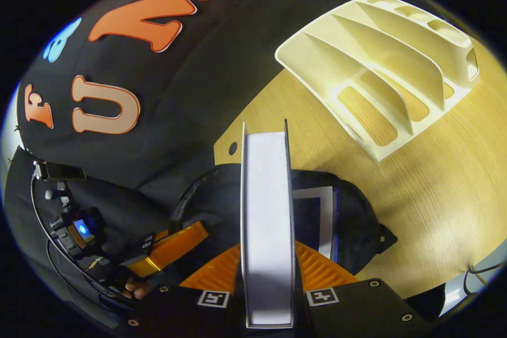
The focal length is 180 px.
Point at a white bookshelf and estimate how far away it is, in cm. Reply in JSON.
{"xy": [379, 70], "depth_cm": 27.7}
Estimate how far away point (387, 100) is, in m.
0.26
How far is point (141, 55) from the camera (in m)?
0.30
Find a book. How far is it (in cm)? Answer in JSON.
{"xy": [267, 211], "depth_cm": 12.1}
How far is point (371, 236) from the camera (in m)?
0.22
